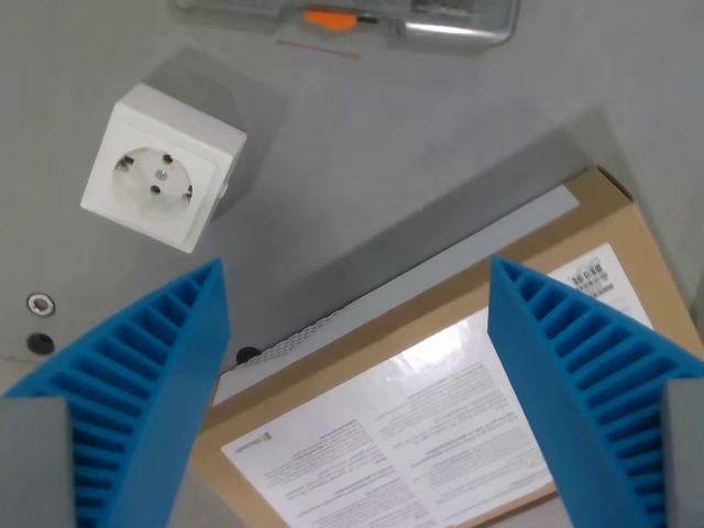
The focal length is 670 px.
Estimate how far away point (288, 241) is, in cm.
40.4
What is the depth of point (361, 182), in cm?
38.8
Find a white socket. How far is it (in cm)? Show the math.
Pixel: (167, 156)
Edge pixels: (135, 229), (188, 106)
Size in the image = sqrt((188 - 135)^2 + (229 - 106)^2) = 134 px
Real size: about 7.3 cm
Depth = focal length * real size / size in the image = 670 * 7.3 / 134 = 36.5 cm
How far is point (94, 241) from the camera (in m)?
0.40
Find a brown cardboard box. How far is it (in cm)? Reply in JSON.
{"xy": [607, 217], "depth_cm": 33.4}
